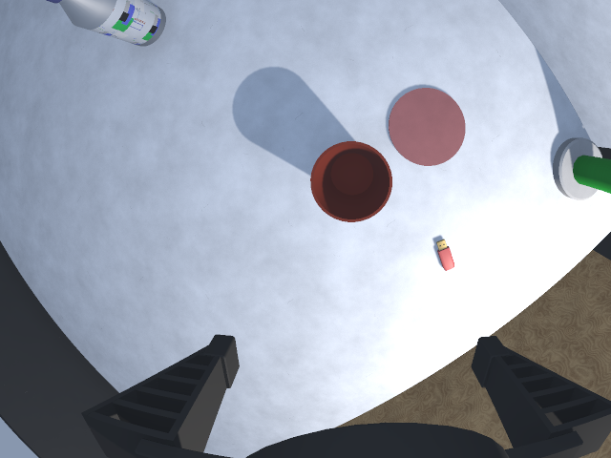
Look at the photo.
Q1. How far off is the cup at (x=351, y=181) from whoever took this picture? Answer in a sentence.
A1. The cup at (x=351, y=181) lies at roughly 40.9cm from the camera.

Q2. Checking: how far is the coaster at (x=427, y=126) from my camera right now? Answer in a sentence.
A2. The estimated depth of the coaster at (x=427, y=126) from the camera is 37.5cm.

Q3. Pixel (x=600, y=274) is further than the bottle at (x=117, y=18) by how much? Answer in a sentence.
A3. The range offset of pixel (x=600, y=274) beyond the bottle at (x=117, y=18) is 19.9cm.

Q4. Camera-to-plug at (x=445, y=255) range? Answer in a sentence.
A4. The plug at (x=445, y=255) appears at a camera distance of 41.1cm.

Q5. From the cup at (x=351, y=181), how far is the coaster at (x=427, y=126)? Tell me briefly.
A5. Straight-line distance, the cup at (x=351, y=181) to the coaster at (x=427, y=126): 11.9cm.

